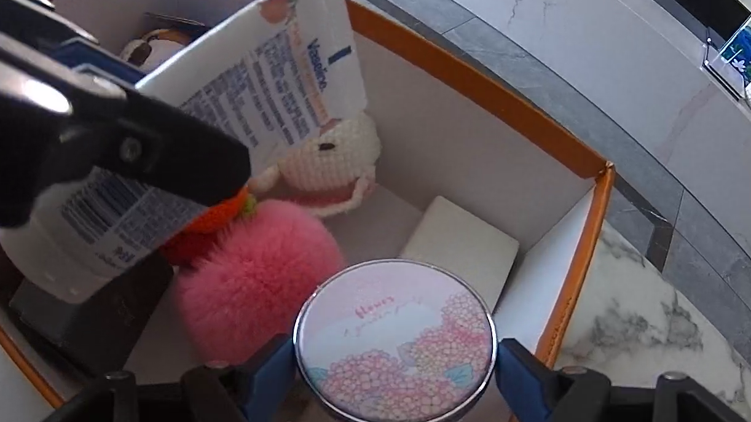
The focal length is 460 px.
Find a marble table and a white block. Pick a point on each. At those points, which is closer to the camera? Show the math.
Marble table: at (632, 314), depth: about 31.7 cm
White block: at (460, 245), depth: about 25.7 cm
Compare the depths: 25.7 < 31.7
Closer: white block
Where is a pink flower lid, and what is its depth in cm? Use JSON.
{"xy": [393, 337], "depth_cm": 13.9}
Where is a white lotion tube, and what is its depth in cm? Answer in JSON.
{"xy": [257, 100], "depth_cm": 11.3}
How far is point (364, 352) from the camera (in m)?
0.136
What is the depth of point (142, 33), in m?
0.251
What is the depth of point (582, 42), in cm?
109.3
